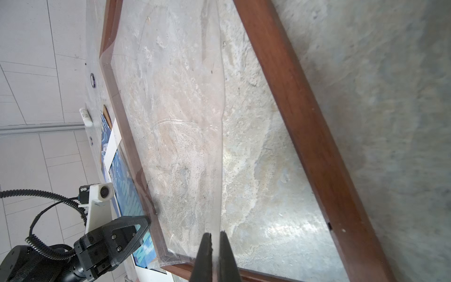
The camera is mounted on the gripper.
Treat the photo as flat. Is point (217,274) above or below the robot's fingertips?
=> below
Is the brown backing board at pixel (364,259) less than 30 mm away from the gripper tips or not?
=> no
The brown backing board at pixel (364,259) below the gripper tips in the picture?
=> yes
